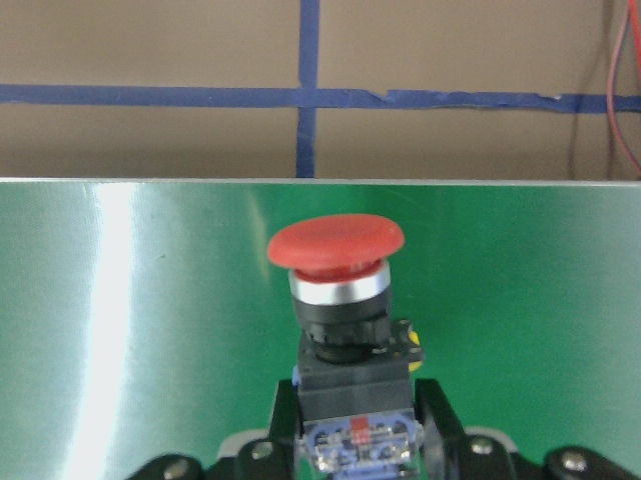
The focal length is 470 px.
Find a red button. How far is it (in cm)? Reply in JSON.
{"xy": [337, 244], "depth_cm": 13.8}
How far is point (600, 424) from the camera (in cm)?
20.1
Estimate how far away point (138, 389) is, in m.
0.20
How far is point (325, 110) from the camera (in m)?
0.25
